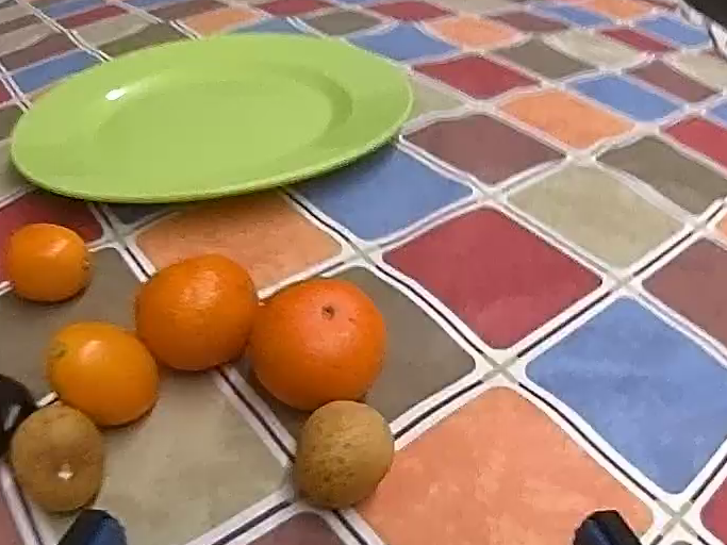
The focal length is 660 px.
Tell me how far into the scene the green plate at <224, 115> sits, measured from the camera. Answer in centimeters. 35.1 centimeters
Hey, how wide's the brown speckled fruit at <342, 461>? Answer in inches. 1.0 inches
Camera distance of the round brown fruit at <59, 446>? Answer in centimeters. 16.1 centimeters
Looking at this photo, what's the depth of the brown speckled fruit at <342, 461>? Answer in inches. 6.4 inches
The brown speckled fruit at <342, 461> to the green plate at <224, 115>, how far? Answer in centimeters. 25.2 centimeters
